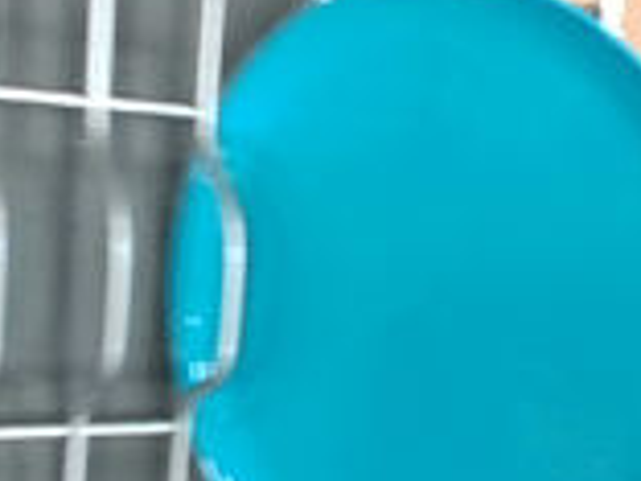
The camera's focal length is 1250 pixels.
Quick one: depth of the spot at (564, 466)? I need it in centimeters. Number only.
29.8
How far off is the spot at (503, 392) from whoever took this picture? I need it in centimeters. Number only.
31.0
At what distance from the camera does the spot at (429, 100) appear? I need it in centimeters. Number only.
31.6
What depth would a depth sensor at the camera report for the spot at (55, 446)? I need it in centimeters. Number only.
36.5
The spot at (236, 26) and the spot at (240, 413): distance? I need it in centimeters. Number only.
11.2
